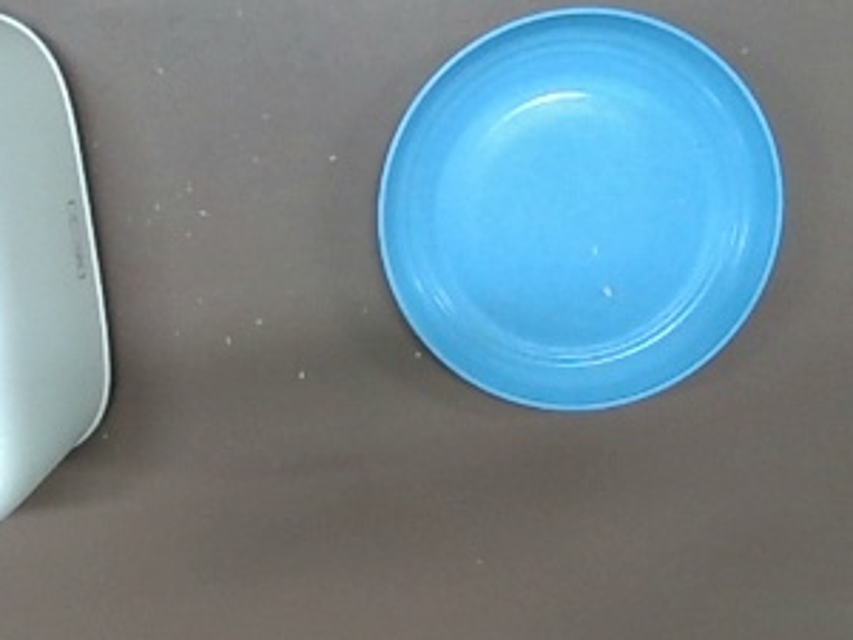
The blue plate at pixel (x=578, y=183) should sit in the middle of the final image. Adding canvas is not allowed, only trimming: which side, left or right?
left
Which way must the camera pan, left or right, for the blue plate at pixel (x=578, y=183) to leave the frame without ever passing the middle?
left
